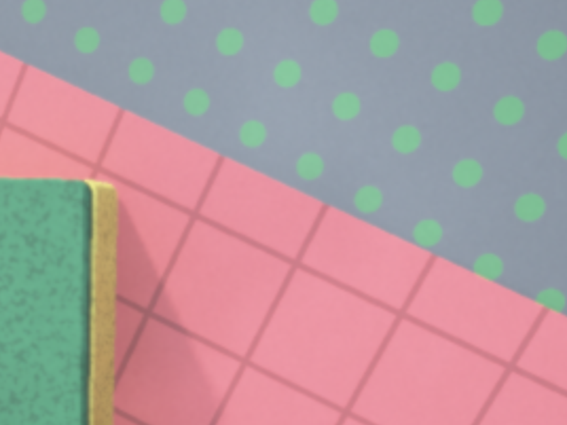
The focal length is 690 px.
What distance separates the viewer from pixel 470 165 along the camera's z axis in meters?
0.18

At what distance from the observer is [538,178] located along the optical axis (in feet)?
0.61

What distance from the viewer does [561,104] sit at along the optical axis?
185 millimetres

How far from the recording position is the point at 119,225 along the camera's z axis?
183 mm

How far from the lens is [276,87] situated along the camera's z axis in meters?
0.18

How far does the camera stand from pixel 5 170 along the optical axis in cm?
18.3
